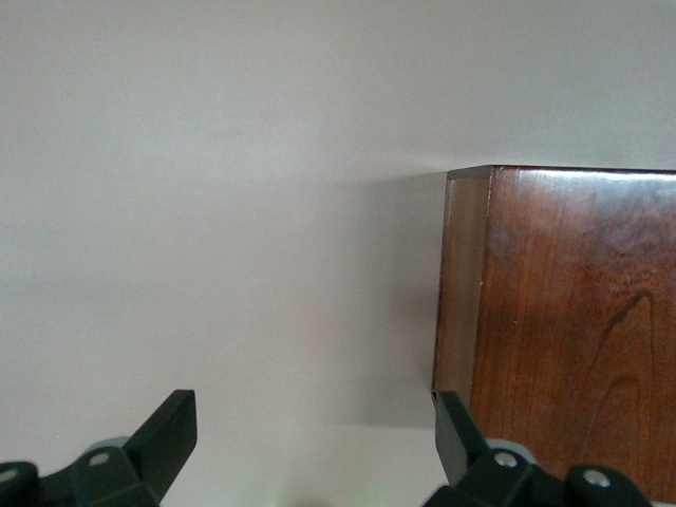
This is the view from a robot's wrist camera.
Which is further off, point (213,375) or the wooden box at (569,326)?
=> That would be point (213,375).
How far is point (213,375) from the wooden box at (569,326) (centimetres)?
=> I'd say 52.0 centimetres.
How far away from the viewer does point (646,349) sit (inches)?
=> Its depth is about 15.8 inches.
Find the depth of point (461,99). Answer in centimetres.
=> Roughly 56.9 centimetres from the viewpoint.
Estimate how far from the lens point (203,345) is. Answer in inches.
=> Estimated at 25.8 inches.
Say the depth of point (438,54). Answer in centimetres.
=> That's 56.0 centimetres.
